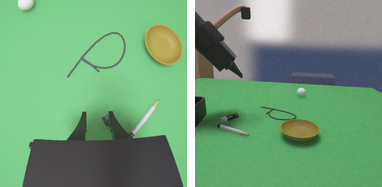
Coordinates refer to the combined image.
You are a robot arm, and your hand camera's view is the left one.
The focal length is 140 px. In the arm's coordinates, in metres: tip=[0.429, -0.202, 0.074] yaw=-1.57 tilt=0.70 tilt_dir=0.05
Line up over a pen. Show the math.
Pen: pixel (144, 119)
Spot straight below the gripper: (95, 106)
Gap right in the image ≈ 0.093 m
Gap up in the image ≈ -0.027 m
Image right, in the arm's axes = (cos(yaw), sin(yaw)) = (cos(-1.57), sin(-1.57)) = (0.001, -1.000)
Image up, in the arm's axes = (-sin(yaw), cos(yaw)) = (1.000, 0.001)
Move = gap right × image right + gap up × image up = 0.093 × (0.001, -1.000) + (-0.027) × (1.000, 0.001) = (-0.027, -0.093) m
Goal = tip + move = (0.429, -0.202) + (-0.027, -0.093) = (0.402, -0.295) m
Distance to move = √((-0.027)² + (-0.093)²) = 0.097 m
Lined up before moving (within 0.02 m)? 0.097 ≥ 0.02, so no
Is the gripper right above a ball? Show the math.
Ball: pixel (25, 4)
Spot straight below the gripper: (95, 106)
Gap right in the image ≈ -0.152 m
Gap up in the image ≈ 0.229 m
Image right, in the arm's axes = (cos(yaw), sin(yaw)) = (cos(-1.57), sin(-1.57)) = (0.001, -1.000)
Image up, in the arm's axes = (-sin(yaw), cos(yaw)) = (1.000, 0.001)
Move = gap right × image right + gap up × image up = -0.152 × (0.001, -1.000) + 0.229 × (1.000, 0.001) = (0.229, 0.152) m
Goal = tip + move = (0.429, -0.202) + (0.229, 0.152) = (0.658, -0.050) m
Distance to move = √(0.229² + 0.152²) = 0.275 m
Lined up (within 0.02 m)? 0.275 ≥ 0.02, so no
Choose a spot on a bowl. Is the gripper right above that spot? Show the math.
Bowl: pixel (163, 44)
Spot straight below the gripper: (95, 106)
Gap right in the image ≈ 0.152 m
Gap up in the image ≈ 0.129 m
Image right, in the arm's axes = (cos(yaw), sin(yaw)) = (cos(-1.57), sin(-1.57)) = (0.001, -1.000)
Image up, in the arm's axes = (-sin(yaw), cos(yaw)) = (1.000, 0.001)
Move = gap right × image right + gap up × image up = 0.152 × (0.001, -1.000) + 0.129 × (1.000, 0.001) = (0.129, -0.152) m
Goal = tip + move = (0.429, -0.202) + (0.129, -0.152) = (0.558, -0.354) m
Distance to move = √(0.129² + (-0.152)²) = 0.199 m
Lined up (within 0.02 m)? 0.199 ≥ 0.02, so no
